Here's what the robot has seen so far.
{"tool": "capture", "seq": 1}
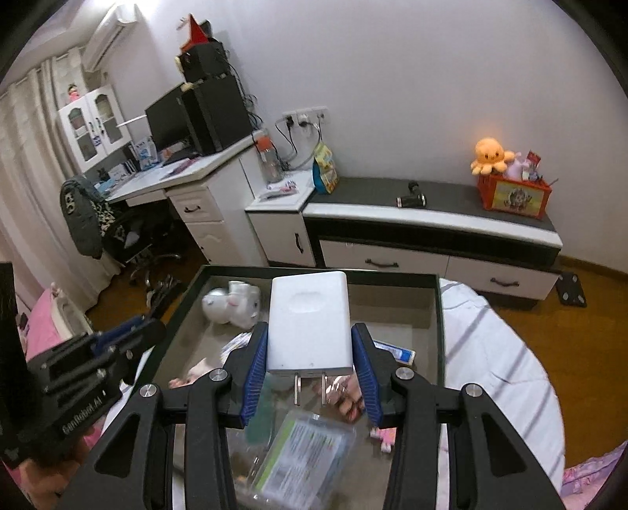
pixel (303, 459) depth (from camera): 5 inches.
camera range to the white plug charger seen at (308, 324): 4 inches.
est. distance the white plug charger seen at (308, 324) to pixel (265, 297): 7 inches.
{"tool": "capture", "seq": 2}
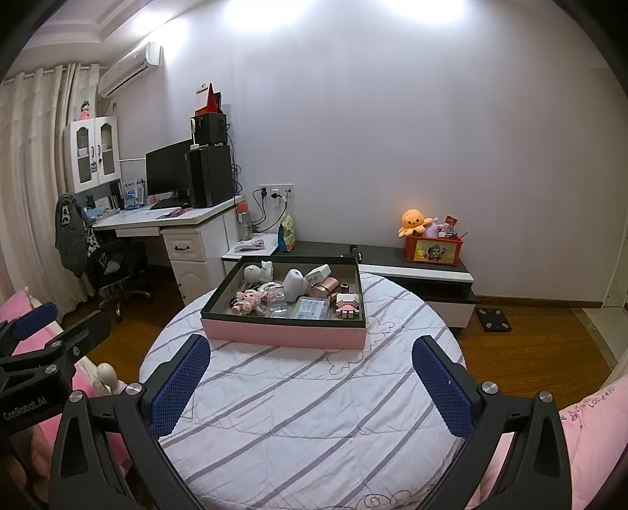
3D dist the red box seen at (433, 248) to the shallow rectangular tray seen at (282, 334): 46 inches.
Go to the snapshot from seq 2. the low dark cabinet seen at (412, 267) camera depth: 50 inches.
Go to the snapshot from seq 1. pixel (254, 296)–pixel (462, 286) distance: 10 inches.
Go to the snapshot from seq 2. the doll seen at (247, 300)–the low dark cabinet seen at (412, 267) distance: 42 inches.
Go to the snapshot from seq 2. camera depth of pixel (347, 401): 11 inches.
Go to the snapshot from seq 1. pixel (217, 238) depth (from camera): 44 inches.
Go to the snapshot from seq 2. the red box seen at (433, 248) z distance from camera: 49 inches.
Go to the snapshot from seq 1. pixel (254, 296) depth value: 11 inches.
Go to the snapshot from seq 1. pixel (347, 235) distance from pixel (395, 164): 18 inches.
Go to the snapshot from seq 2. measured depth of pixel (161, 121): 56 inches.
